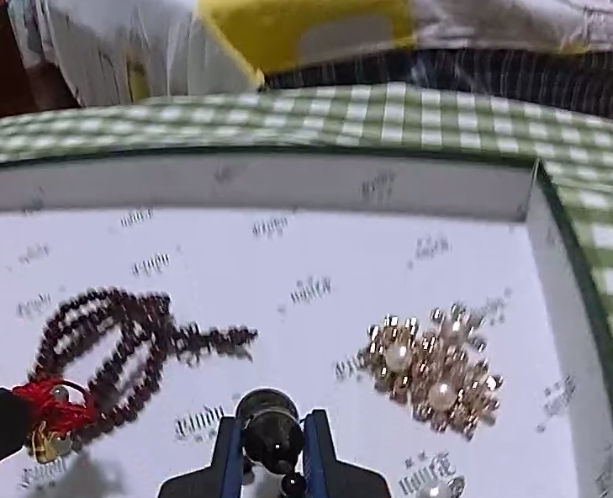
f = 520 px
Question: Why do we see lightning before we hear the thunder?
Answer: Light travels much faster through air than sound does, so the flash reaches us first.

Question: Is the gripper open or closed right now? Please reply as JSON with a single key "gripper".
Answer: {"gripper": "closed"}

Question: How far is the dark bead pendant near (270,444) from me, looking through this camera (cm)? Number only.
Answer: 12.0

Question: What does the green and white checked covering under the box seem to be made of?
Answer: It seems to be made of woven fabric.

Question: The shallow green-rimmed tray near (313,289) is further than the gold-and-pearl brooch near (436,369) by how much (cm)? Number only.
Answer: 4.9

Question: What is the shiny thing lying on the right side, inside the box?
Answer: It is a gold-coloured, flower-like brooch or ornament with pearly beads.

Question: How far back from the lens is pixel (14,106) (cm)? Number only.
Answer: 183.8

